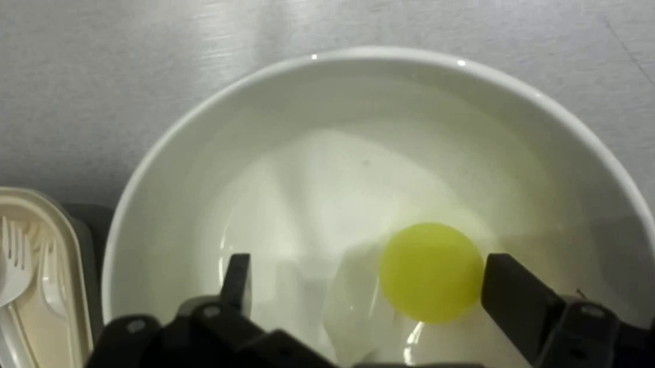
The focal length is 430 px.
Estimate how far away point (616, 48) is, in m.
0.172
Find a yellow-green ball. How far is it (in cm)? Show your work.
Location: (433, 263)
Endpoints: (380, 266), (481, 279)
Size in the image = sqrt((481 - 380)**2 + (279 - 266)**2) = 102 px
True size ~ 3.7 cm
Distance = focal length * true size / size in the image = 430 * 3.7 / 102 = 15.6 cm
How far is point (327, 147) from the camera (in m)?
0.182
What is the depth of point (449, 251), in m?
0.164
